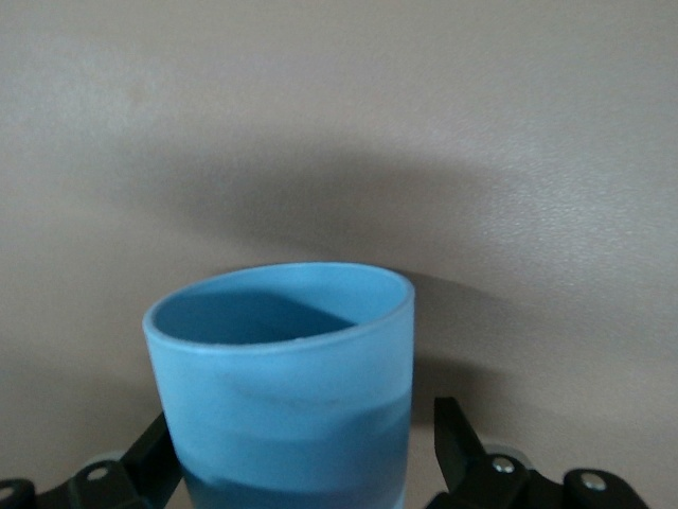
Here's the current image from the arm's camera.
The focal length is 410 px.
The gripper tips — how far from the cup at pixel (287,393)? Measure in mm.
~72 mm
